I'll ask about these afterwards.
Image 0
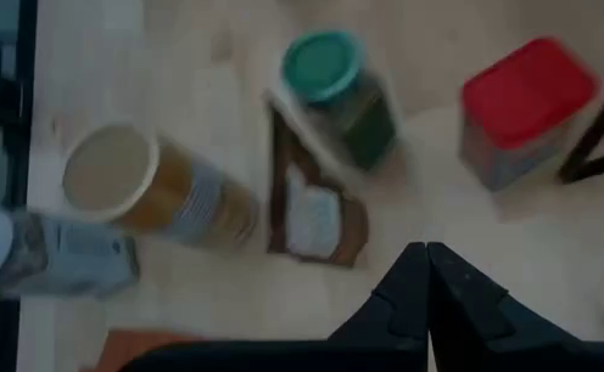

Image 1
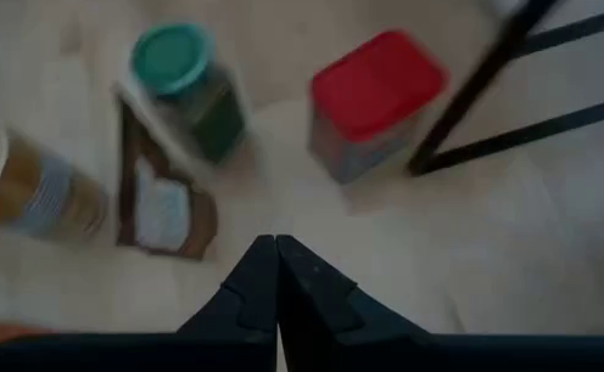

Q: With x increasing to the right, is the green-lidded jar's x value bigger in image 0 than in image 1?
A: yes
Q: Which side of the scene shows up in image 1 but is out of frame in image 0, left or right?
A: right
